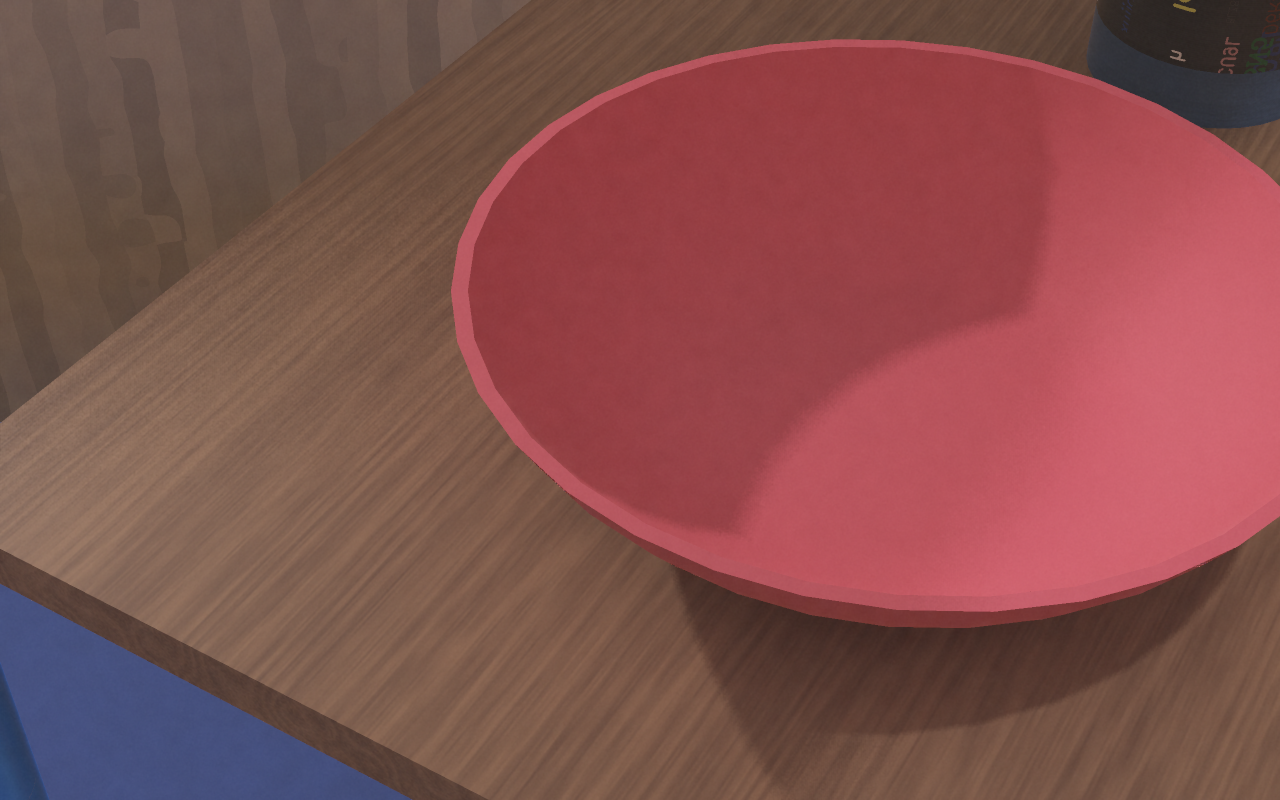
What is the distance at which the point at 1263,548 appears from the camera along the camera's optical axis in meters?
0.331

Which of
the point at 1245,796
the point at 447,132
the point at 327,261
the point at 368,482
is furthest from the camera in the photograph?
the point at 447,132

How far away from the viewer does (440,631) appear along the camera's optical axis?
1.038ft

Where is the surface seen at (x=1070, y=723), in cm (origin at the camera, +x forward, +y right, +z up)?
(30.2, 7.1, -5.3)

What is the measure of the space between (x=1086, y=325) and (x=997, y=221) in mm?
31

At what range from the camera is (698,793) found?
0.291 metres

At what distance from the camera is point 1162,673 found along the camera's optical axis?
0.310 m

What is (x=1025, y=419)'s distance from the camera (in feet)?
1.151

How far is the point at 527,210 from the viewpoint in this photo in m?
0.354

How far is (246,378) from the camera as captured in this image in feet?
1.197

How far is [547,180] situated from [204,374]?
7.9 centimetres

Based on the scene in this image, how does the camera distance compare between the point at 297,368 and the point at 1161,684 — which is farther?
the point at 297,368

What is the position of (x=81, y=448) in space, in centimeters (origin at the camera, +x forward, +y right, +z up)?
(35.0, -10.7, -0.9)

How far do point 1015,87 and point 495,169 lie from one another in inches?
4.64

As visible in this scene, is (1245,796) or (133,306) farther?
(133,306)

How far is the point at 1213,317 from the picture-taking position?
1.149ft

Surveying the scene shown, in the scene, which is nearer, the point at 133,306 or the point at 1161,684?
the point at 1161,684

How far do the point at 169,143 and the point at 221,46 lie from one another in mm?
59

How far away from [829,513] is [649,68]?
0.160 m

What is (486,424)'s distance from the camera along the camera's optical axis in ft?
1.165

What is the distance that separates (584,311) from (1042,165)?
0.103 m

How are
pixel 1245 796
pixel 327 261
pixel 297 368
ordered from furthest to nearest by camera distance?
pixel 327 261, pixel 297 368, pixel 1245 796

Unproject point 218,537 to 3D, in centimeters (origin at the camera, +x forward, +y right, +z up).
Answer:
(33.3, -7.7, -2.5)
